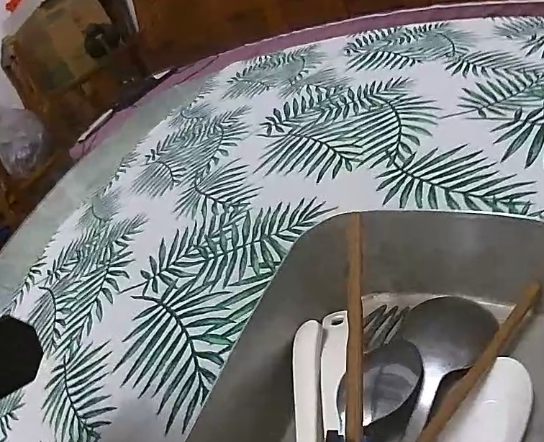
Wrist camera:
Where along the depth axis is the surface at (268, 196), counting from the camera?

351mm

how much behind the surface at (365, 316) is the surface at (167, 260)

143mm

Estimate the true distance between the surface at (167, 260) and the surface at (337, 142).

170mm

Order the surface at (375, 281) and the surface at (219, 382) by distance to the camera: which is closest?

The surface at (219, 382)

